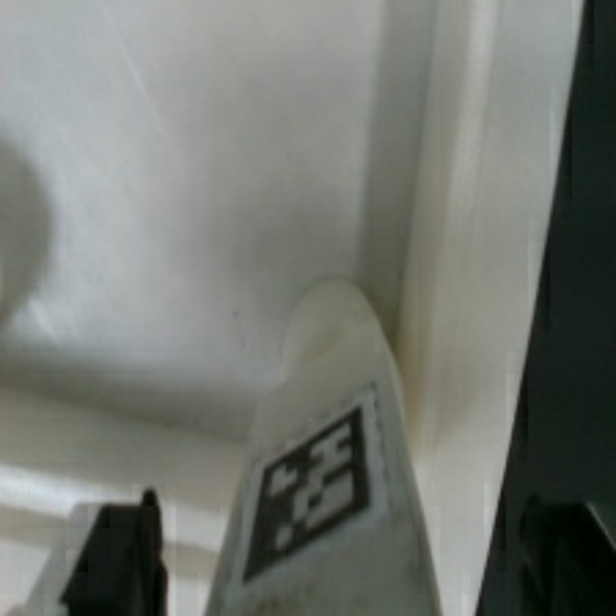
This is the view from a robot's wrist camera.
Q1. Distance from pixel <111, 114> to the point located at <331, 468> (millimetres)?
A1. 92

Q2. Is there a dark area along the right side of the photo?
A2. Yes, there is.

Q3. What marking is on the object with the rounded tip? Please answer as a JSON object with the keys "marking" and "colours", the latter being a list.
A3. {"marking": "square fiducial tag with a blocky pattern", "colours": ["black", "white"]}

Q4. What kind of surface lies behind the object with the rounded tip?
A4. A pale, smooth surface with raised edges

